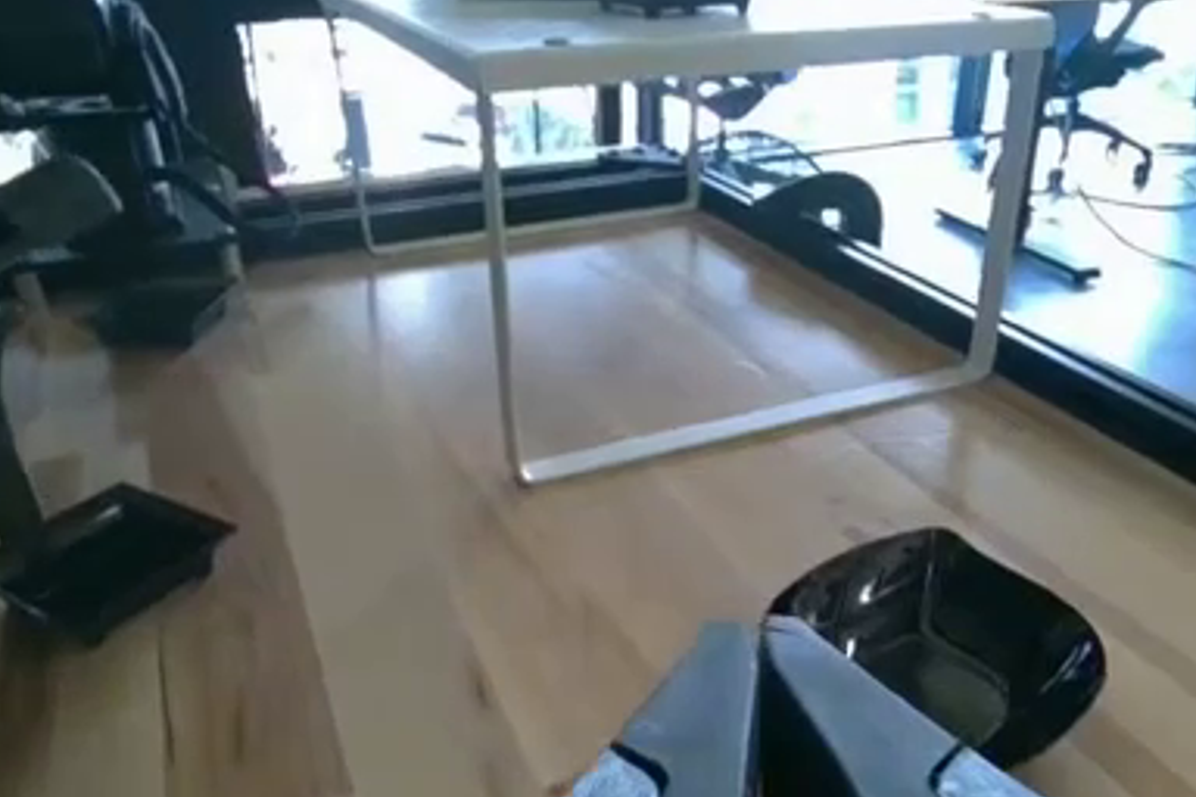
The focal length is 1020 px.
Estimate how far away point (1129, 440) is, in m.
0.410
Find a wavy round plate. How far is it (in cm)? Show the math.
Pixel: (935, 639)
Edge pixels: (837, 555), (1079, 714)
Span in the image = √((1079 - 837)² + (714 - 555)²) = 290 px
Real span ≈ 7.8 cm
Distance = focal length · real span / span in the image = 1020 · 7.8 / 290 = 27.4 cm
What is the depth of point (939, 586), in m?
0.301
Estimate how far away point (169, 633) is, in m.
0.311
